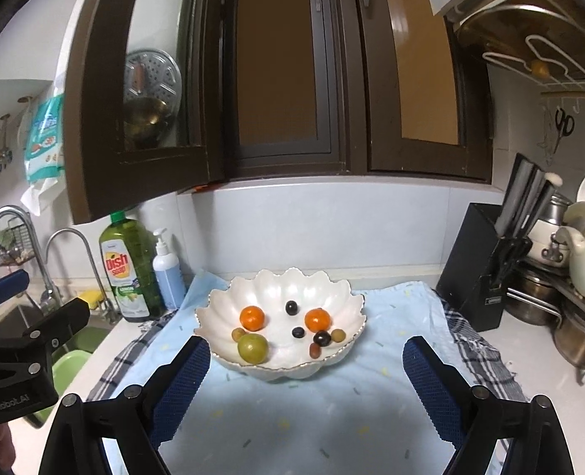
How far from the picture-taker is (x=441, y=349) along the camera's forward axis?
13.59 inches

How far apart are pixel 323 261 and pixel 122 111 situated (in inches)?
18.28

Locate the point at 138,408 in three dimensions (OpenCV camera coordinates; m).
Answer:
(-0.052, 0.054, 0.059)

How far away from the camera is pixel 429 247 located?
52.1 centimetres

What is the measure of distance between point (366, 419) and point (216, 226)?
1.465 ft

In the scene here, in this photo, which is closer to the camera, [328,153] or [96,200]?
[96,200]

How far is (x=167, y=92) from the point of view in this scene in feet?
1.36

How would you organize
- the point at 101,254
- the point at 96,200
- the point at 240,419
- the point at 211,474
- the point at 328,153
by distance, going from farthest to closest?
the point at 328,153 > the point at 101,254 > the point at 240,419 > the point at 96,200 > the point at 211,474

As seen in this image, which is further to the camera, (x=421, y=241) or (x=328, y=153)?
(x=328, y=153)

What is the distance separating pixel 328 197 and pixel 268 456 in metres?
0.44

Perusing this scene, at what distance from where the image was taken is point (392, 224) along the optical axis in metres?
0.51

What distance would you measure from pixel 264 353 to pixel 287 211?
27.5 cm

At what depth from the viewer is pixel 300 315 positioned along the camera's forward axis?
1.557 ft

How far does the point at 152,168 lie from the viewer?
1.066ft

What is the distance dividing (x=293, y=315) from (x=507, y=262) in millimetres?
402

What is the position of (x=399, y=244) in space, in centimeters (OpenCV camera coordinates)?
(23.1, 1.3, 52.1)

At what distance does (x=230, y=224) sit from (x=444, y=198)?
46.2cm

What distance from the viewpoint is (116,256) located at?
0.42 metres

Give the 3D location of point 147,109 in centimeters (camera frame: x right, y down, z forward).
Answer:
(-28.1, -25.5, 39.5)

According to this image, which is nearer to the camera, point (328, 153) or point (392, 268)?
point (392, 268)

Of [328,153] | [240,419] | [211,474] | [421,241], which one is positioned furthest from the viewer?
[328,153]

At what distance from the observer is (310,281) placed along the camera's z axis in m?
0.51

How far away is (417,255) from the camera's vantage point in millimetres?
527
